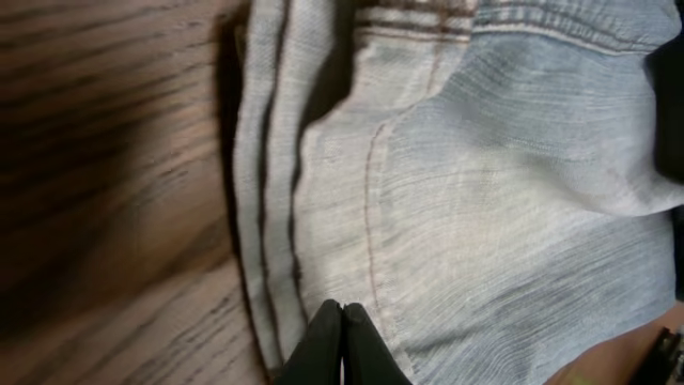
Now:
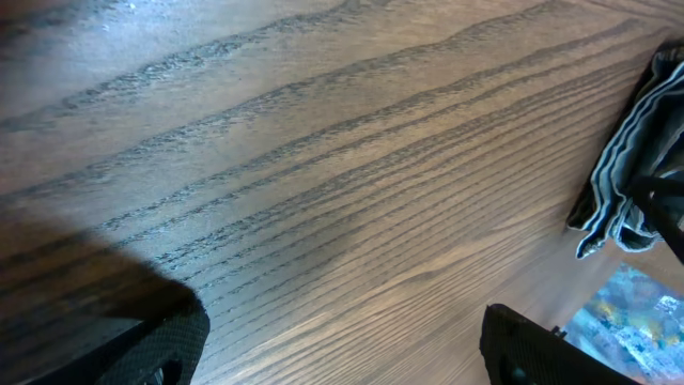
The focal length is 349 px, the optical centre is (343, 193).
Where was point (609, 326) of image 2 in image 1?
out of view
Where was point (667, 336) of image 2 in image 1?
out of view
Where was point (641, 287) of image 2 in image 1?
out of view
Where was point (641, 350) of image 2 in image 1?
out of view
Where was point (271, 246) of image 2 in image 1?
out of view
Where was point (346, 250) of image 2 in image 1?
out of view
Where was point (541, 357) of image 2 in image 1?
on the gripper
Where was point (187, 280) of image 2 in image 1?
out of view
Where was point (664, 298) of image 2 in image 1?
out of view
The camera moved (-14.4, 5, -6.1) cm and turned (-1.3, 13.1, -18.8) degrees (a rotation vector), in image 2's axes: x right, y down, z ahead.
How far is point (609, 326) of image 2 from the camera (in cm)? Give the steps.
Match in image 1: out of view, so can't triangulate
Estimated depth ≈ 94.0 cm
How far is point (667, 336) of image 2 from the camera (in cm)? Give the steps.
Match in image 1: out of view, so can't triangulate
Estimated depth ≈ 86.3 cm
